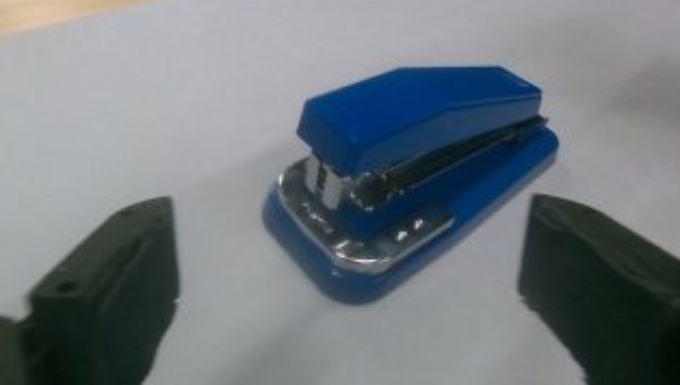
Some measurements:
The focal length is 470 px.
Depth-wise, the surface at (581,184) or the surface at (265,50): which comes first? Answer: the surface at (581,184)
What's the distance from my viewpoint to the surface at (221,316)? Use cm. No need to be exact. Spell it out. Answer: fifteen centimetres
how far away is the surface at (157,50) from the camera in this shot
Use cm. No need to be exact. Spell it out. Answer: twenty-four centimetres
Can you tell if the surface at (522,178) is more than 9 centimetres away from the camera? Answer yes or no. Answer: yes
